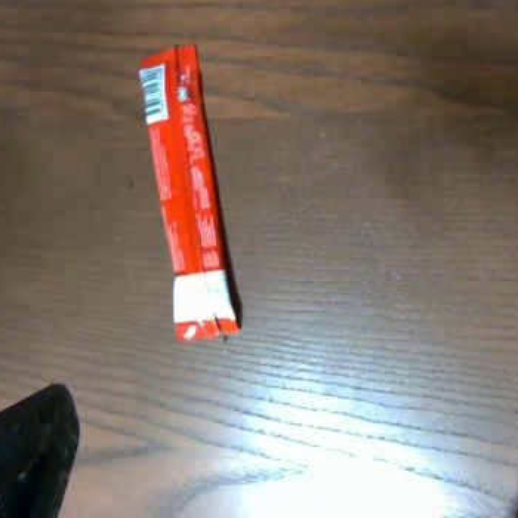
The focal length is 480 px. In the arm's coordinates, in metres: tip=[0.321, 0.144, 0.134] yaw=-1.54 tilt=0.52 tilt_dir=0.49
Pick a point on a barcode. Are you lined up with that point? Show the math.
Barcode: at (151, 74)
Spot straight below the gripper: (382, 331)
Gap right in the image ~ -0.123 m
Gap up in the image ~ 0.134 m
Image right, in the arm's axes = (cos(yaw), sin(yaw)) = (cos(-1.54), sin(-1.54)) = (0.031, -1.000)
Image up, in the arm's axes = (-sin(yaw), cos(yaw)) = (1.000, 0.031)
Move = gap right * image right + gap up * image up = -0.123 * (0.031, -1.000) + 0.134 * (1.000, 0.031) = (0.130, 0.127) m
New position = tip + move = (0.321, 0.144) + (0.130, 0.127) = (0.451, 0.271) m
Distance to move = sqrt(0.130**2 + 0.127**2) = 0.182 m
Lined up (within 0.02 m)? 0.182 >= 0.02, so no
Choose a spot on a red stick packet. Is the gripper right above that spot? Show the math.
Red stick packet: at (203, 310)
Spot straight below the gripper: (382, 331)
Gap right in the image ~ -0.094 m
Gap up in the image ~ 0.008 m
Image right, in the arm's axes = (cos(yaw), sin(yaw)) = (cos(-1.54), sin(-1.54)) = (0.031, -1.000)
Image up, in the arm's axes = (-sin(yaw), cos(yaw)) = (1.000, 0.031)
Move = gap right * image right + gap up * image up = -0.094 * (0.031, -1.000) + 0.008 * (1.000, 0.031) = (0.005, 0.094) m
New position = tip + move = (0.321, 0.144) + (0.005, 0.094) = (0.326, 0.238) m
Distance to move = sqrt(0.005**2 + 0.094**2) = 0.094 m
Lined up (within 0.02 m)? 0.094 >= 0.02, so no
